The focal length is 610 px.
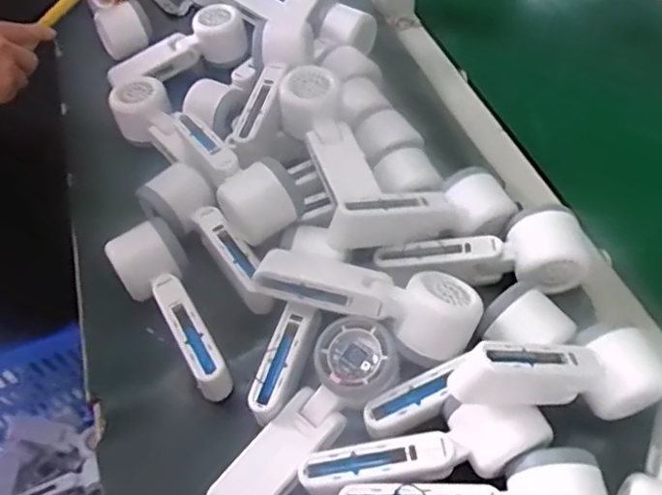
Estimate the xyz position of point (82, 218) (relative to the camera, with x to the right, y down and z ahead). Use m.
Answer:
(-0.233, -0.028, 0.571)

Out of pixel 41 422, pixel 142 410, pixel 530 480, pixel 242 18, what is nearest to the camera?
pixel 530 480

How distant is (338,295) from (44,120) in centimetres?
53.5

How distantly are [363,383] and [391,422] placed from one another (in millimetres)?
33

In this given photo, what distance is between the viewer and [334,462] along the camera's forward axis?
405 mm

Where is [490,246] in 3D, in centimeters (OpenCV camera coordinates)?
(12.8, -0.1, 48.7)

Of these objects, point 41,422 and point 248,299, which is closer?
point 248,299

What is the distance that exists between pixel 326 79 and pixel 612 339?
1.064ft

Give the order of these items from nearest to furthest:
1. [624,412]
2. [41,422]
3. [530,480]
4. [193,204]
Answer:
1. [530,480]
2. [624,412]
3. [193,204]
4. [41,422]

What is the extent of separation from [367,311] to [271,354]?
3.05 inches

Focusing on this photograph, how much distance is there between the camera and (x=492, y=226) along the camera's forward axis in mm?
510

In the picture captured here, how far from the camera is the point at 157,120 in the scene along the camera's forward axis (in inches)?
23.69

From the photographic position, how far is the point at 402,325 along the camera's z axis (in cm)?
44.5

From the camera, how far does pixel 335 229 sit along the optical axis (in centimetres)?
48.2

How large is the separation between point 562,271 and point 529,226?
0.043m

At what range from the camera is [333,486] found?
0.398 meters

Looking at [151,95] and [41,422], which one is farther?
[41,422]

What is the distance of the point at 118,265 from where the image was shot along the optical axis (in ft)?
1.662

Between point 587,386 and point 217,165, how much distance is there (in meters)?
0.328

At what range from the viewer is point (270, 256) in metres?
0.485

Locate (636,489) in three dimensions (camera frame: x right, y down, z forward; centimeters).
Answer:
(18.4, 14.6, 36.7)

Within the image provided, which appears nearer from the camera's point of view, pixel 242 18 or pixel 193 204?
pixel 193 204

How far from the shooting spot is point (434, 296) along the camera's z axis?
44.0cm
